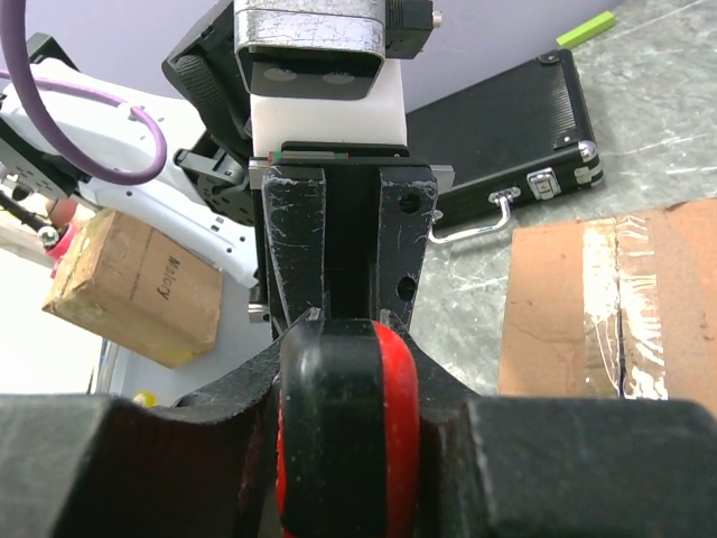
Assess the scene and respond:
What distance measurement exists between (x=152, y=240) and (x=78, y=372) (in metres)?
0.574

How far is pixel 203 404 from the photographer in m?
0.074

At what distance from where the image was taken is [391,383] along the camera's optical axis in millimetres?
62

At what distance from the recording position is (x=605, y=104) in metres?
0.551

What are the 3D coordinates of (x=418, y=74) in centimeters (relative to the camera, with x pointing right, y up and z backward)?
(8.1, 30.0, -68.7)

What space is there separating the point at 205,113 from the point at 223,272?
62.0 cm

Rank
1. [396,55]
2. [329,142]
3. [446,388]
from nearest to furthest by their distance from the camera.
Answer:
[446,388] < [396,55] < [329,142]

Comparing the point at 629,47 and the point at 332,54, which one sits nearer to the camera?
the point at 332,54

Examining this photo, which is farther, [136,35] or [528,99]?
[136,35]

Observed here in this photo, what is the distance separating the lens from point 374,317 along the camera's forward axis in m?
0.166

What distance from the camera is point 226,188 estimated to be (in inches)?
11.33

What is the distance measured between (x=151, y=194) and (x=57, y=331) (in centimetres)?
90.3

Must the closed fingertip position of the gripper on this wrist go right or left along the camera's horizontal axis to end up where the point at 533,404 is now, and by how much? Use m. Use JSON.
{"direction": "right", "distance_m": 0.018}

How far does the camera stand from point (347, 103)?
0.162 m

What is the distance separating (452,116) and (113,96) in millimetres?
425

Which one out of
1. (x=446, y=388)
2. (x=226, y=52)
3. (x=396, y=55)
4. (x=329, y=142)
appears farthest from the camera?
(x=226, y=52)

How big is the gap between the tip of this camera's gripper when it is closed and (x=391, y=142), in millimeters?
71

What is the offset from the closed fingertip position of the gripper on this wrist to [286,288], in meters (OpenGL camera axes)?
(-0.024, 0.010, -0.010)

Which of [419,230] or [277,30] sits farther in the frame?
[419,230]

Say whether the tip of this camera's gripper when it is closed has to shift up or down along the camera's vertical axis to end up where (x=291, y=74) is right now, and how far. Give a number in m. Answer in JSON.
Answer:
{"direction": "up", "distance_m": 0.078}

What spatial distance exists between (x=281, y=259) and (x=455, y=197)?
40.7 centimetres

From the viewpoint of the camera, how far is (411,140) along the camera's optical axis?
2.066ft

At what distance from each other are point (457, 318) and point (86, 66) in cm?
66.2

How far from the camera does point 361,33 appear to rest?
0.121 m

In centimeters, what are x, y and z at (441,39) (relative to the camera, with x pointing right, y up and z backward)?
(11.3, 34.1, -65.9)

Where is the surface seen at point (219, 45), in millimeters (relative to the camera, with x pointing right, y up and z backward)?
(-64, 96, -190)

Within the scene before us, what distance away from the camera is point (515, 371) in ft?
1.050
